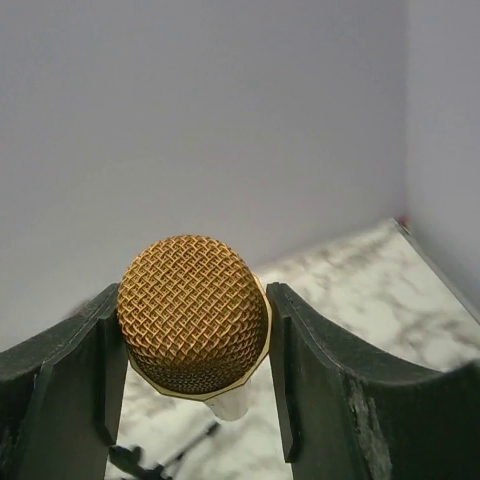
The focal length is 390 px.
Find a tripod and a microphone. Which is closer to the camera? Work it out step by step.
Tripod: pixel (126, 459), depth ≈ 43.6 cm
Microphone: pixel (195, 312), depth ≈ 11.5 cm
Comparison: 11.5 < 43.6
Answer: microphone
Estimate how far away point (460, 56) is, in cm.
47.9
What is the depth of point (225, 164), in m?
0.64
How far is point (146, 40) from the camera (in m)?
0.51
